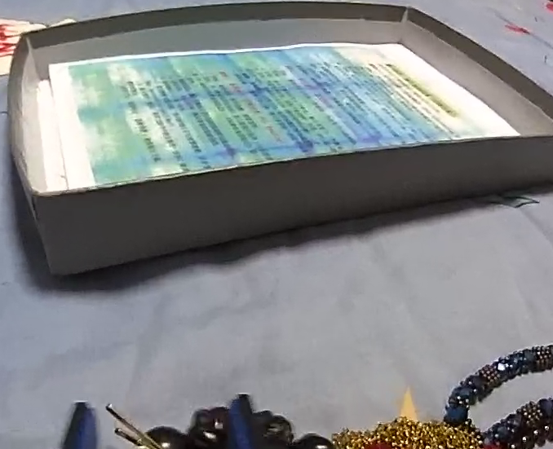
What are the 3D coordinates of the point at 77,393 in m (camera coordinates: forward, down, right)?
(0.127, 0.047, -0.055)

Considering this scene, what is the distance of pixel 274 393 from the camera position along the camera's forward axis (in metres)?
0.140

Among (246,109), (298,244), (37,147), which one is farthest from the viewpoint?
(246,109)

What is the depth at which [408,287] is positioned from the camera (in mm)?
183

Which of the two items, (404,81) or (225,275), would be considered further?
(404,81)

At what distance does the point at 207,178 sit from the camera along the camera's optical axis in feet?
0.534

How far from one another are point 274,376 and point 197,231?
59mm

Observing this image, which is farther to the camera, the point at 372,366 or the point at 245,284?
the point at 245,284

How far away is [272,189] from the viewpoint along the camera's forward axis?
17.7cm

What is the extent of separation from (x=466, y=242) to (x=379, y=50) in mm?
215

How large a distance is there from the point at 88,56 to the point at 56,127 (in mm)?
77

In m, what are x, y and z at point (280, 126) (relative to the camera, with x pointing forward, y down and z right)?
(0.264, -0.052, 0.004)

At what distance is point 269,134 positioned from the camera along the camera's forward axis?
0.843ft

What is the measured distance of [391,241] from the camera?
20.2cm

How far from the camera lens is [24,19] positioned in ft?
1.246

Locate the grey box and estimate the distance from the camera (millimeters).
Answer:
(295, 195), 184 millimeters

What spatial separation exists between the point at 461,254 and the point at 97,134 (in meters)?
0.181

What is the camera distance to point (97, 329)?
149mm
